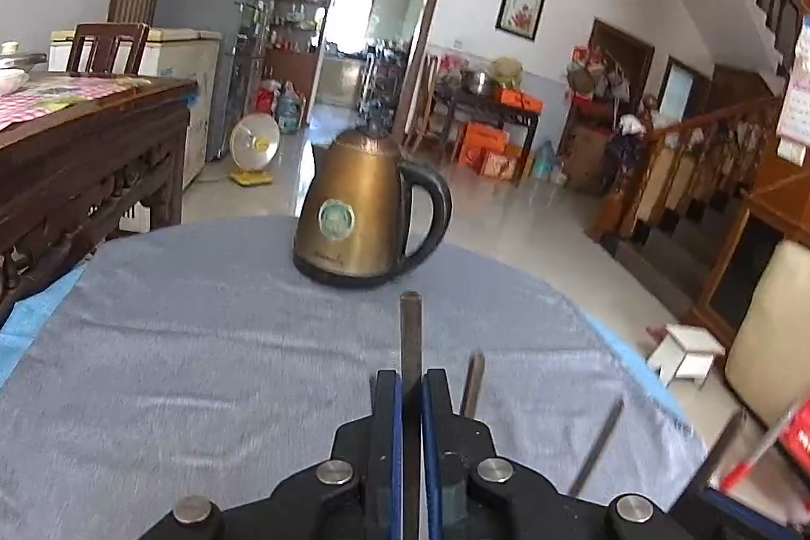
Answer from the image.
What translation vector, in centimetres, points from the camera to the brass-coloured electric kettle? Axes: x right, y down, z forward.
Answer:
-6.1, -6.9, 59.8
